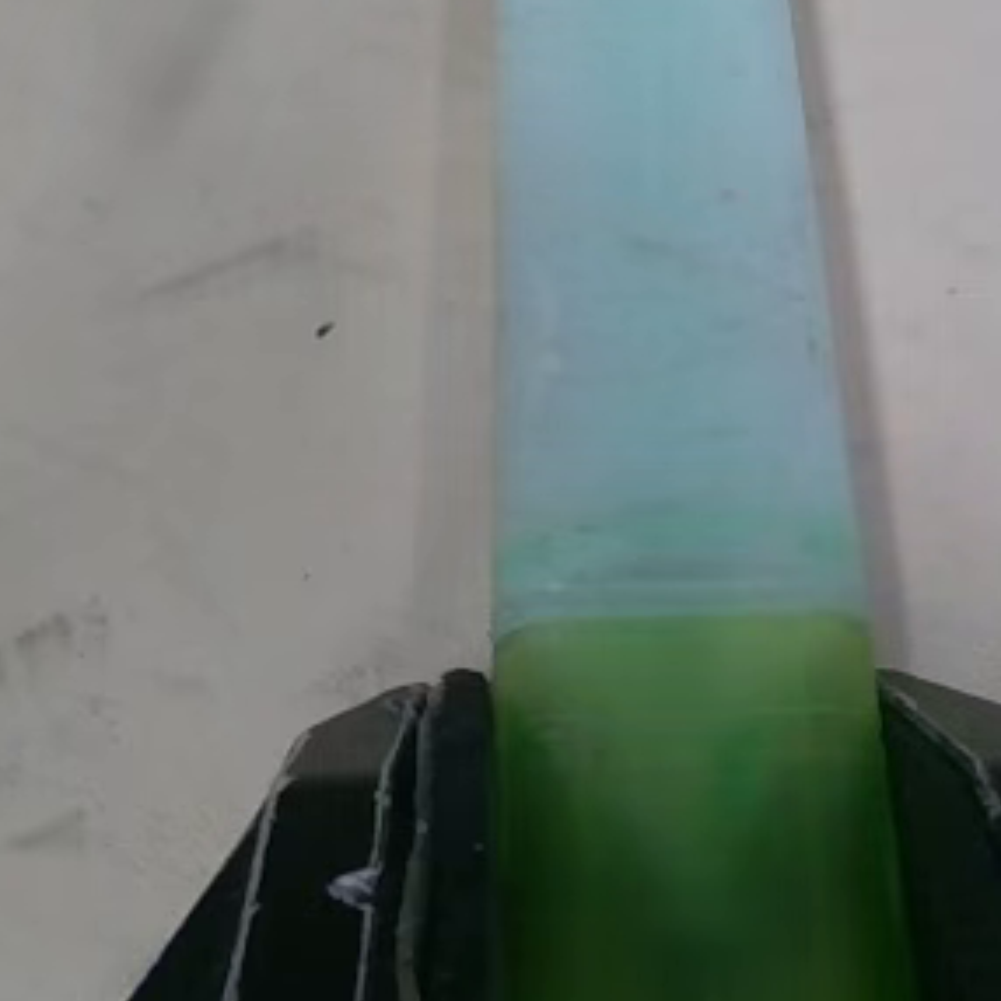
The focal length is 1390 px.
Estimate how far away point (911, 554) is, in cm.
11.5
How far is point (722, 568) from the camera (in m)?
0.09
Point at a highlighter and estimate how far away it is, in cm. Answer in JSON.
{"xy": [673, 495], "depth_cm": 9.7}
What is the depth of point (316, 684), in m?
0.11
